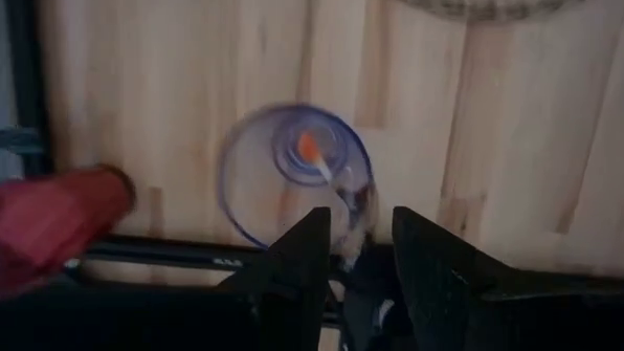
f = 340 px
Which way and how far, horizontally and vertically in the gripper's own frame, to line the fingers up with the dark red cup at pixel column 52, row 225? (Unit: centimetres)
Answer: The sideways and vertical offset from the gripper's axis to the dark red cup at pixel column 52, row 225 is 21.5 centimetres to the left and 6.8 centimetres down.
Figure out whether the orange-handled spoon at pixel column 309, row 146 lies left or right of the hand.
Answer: Looks like left.
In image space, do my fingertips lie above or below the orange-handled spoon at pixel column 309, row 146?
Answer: In the 2D image, the fingertips are below the orange-handled spoon at pixel column 309, row 146.
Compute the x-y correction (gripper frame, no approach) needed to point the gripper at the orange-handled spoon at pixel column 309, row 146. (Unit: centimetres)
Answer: Shift 3.8 centimetres to the left and 3.9 centimetres down.
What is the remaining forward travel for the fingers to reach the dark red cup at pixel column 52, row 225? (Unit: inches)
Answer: I'd say 4.5 inches.
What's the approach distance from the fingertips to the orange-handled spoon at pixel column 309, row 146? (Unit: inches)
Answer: 8.5 inches along the approach axis.
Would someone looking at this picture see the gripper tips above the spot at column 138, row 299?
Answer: Yes.
